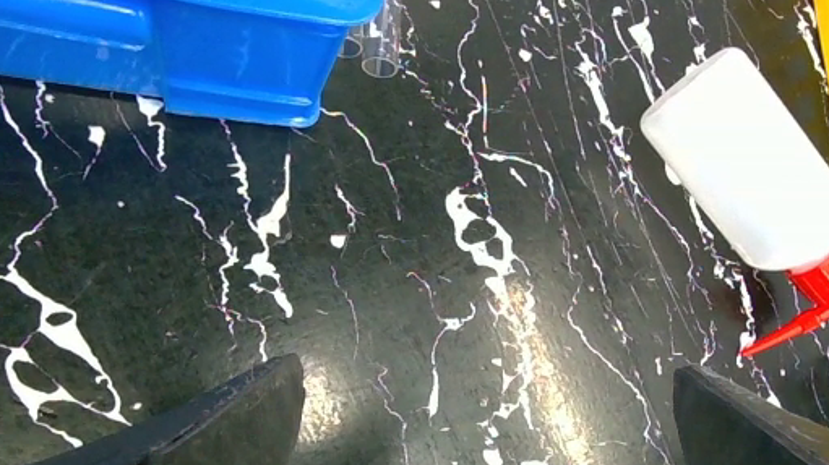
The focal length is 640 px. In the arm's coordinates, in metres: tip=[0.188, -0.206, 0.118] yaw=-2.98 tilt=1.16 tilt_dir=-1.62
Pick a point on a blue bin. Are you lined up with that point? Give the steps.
Blue bin: pixel (216, 8)
Going straight down, the gripper lands at: (368, 407)
Offset right in the image: about -0.070 m
Offset up in the image: about 0.101 m
Image right, in the arm's axes = (cos(yaw), sin(yaw)) = (cos(-2.98), sin(-2.98)) = (-0.987, -0.161)
Image up, in the arm's axes = (-sin(yaw), cos(yaw)) = (0.161, -0.987)
Move = offset right * image right + offset up * image up = -0.070 * (-0.987, -0.161) + 0.101 * (0.161, -0.987) = (0.085, -0.088) m
Target = tip + move = (0.188, -0.206) + (0.085, -0.088) = (0.273, -0.294) m
Length of the move = sqrt(0.085^2 + (-0.088)^2) = 0.122 m
Lined up (within 0.02 m)? 0.122 >= 0.02, so no
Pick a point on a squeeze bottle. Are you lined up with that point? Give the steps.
Squeeze bottle: pixel (729, 141)
Going straight down, the gripper lands at: (368, 407)
Offset right in the image: about 0.148 m
Offset up in the image: about 0.127 m
Image right, in the arm's axes = (cos(yaw), sin(yaw)) = (cos(-2.98), sin(-2.98)) = (-0.987, -0.161)
Image up, in the arm's axes = (-sin(yaw), cos(yaw)) = (0.161, -0.987)
Move = offset right * image right + offset up * image up = 0.148 * (-0.987, -0.161) + 0.127 * (0.161, -0.987) = (-0.126, -0.149) m
Target = tip + move = (0.188, -0.206) + (-0.126, -0.149) = (0.062, -0.355) m
Length of the move = sqrt((-0.126)^2 + (-0.149)^2) = 0.195 m
Lined up (within 0.02 m)? 0.195 >= 0.02, so no
